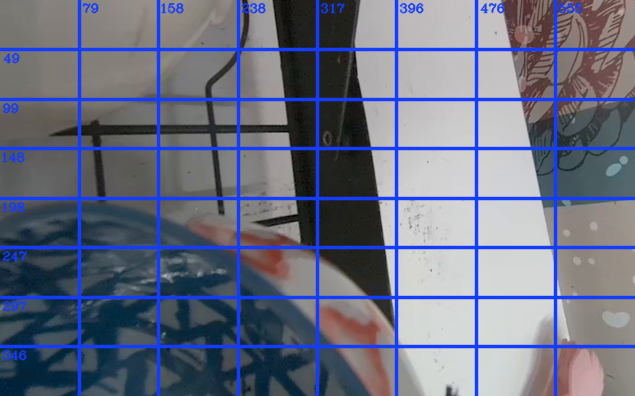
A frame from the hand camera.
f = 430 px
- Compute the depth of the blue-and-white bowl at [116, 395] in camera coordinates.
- 5.4 inches.
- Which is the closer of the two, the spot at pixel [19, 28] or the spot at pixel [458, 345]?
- The spot at pixel [19, 28].
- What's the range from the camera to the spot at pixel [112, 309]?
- 5.1 inches.
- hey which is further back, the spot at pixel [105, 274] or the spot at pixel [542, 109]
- The spot at pixel [542, 109].
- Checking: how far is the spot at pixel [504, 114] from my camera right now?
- 12.6 inches.
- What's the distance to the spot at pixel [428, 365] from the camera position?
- 10.0 inches.
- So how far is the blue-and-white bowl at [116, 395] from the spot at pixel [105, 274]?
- 1.5 inches.
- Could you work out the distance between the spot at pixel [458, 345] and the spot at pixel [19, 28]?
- 10.2 inches.
